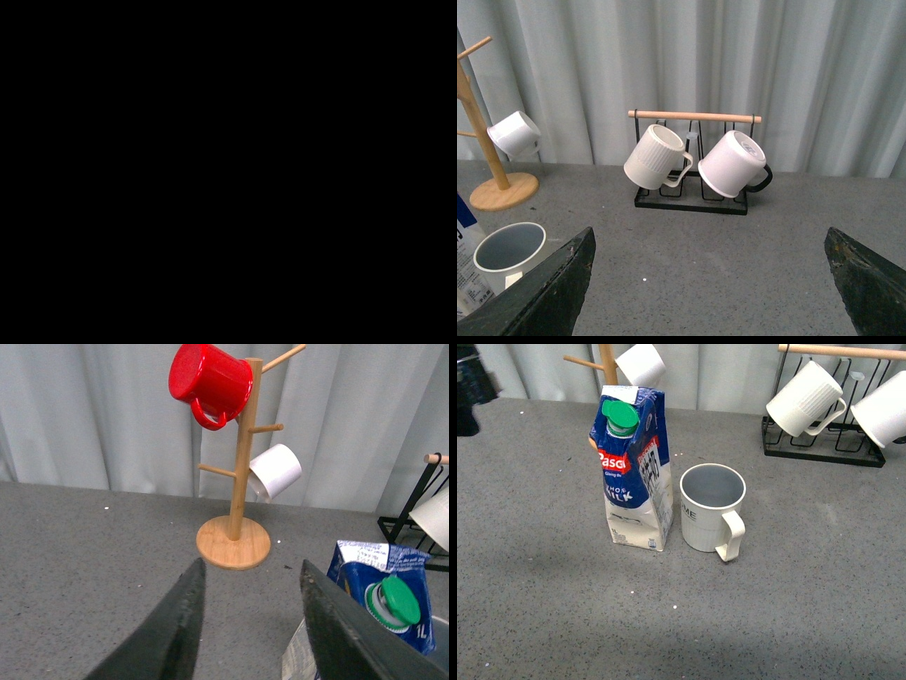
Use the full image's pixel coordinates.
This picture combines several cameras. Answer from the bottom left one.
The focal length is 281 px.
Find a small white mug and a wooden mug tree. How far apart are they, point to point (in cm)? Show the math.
Small white mug: pixel (277, 471), depth ≈ 40.1 cm
Wooden mug tree: pixel (238, 484), depth ≈ 41.2 cm
Gap across the image ≈ 5.6 cm
Depth gap = 41.2 − 40.1 = 1.1 cm
Distance = √(gap across the image² + depth gap²) = √(5.6² + 1.1²) = 5.7 cm
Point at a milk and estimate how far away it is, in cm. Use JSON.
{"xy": [393, 590], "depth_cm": 17.0}
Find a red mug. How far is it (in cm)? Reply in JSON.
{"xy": [211, 378], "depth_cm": 28.3}
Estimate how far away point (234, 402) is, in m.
0.309
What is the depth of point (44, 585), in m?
0.392
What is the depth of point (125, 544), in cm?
47.1
